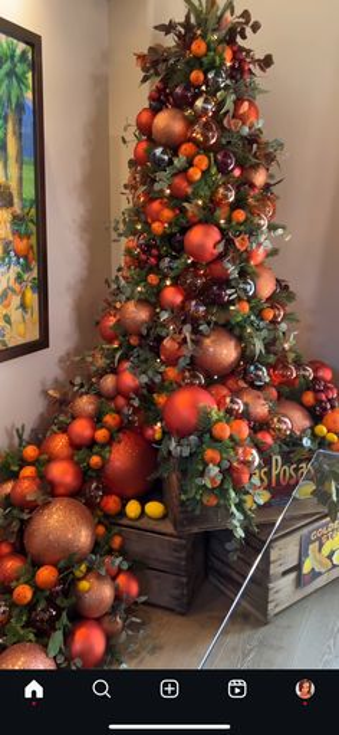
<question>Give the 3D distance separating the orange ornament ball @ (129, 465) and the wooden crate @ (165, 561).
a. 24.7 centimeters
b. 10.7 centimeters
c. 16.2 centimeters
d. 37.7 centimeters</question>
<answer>d. 37.7 centimeters</answer>
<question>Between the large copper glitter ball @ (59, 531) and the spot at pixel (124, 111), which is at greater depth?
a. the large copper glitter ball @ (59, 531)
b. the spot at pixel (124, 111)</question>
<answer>b. the spot at pixel (124, 111)</answer>
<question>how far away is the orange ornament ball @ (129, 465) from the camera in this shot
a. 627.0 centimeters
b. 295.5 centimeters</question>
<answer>b. 295.5 centimeters</answer>
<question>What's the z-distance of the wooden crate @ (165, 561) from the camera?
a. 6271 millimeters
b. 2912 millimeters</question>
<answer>b. 2912 millimeters</answer>
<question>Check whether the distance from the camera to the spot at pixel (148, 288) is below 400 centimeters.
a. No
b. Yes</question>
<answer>b. Yes</answer>
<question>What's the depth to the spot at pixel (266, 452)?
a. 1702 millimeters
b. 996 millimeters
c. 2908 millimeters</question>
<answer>c. 2908 millimeters</answer>
